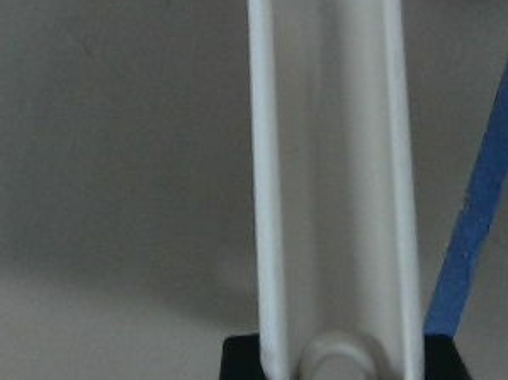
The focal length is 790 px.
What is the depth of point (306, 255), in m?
0.154
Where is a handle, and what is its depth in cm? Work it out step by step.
Position in the image: (342, 324)
Opposite edges: (256, 232), (414, 221)
Span in pixels = √((414 - 256)² + (232 - 221)²) = 158 px
True span ≈ 2.9 cm
Distance = focal length × true span / span in pixels = 790 × 2.9 / 158 = 14.5 cm
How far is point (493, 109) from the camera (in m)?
0.228
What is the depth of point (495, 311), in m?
0.233
